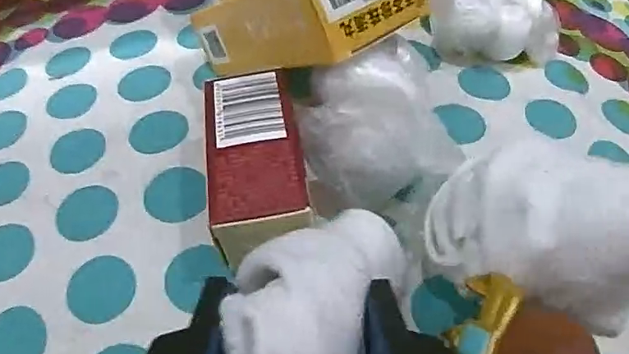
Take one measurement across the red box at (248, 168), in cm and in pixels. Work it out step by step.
Physical size ≈ 2.8 cm
Edge pixels: (207, 174), (304, 161)
Size in pixels = √((304 − 207)² + (174 − 161)²) = 98 px
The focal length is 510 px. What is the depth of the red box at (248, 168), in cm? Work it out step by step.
Distance = focal length × physical size / size in pixels = 510 × 2.8 / 98 = 14.6 cm
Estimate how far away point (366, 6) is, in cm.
15.4
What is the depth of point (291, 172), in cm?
14.2
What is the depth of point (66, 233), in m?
0.164
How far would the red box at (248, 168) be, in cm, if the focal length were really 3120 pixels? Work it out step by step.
Distance = focal length × physical size / size in pixels = 3120 × 2.8 / 98 = 89.1 cm
